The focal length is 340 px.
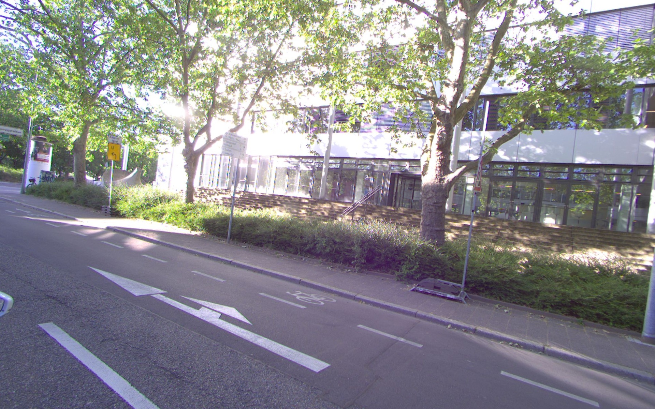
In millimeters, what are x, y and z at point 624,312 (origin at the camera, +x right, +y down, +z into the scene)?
(5479, 1768, 6236)

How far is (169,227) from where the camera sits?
1336 centimetres

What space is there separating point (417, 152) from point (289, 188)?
11.9m

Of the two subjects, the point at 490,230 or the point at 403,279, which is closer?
the point at 403,279

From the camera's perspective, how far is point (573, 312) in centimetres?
670

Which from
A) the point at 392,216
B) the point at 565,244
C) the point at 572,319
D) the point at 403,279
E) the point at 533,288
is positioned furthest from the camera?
the point at 392,216

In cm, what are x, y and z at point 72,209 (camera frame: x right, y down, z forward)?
(-1256, -19, 1649)

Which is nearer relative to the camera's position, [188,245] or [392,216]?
[188,245]

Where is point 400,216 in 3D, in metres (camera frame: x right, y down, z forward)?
(3.54, 0.14, 16.64)

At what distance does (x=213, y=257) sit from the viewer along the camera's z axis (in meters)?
9.00

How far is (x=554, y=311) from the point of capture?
22.0 feet

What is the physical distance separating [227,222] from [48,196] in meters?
14.9

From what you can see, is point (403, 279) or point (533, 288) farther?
point (403, 279)

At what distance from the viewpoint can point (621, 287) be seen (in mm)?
6622

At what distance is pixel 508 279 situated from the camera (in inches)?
284

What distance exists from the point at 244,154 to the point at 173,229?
4.30 m

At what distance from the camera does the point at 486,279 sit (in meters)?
7.34

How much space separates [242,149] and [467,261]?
779 centimetres

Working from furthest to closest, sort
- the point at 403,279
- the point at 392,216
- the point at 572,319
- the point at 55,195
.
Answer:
the point at 55,195, the point at 392,216, the point at 403,279, the point at 572,319

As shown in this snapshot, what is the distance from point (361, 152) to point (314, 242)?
14.9 metres

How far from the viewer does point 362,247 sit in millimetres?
9099

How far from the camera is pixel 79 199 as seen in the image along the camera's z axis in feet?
56.8

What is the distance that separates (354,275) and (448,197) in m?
3.13
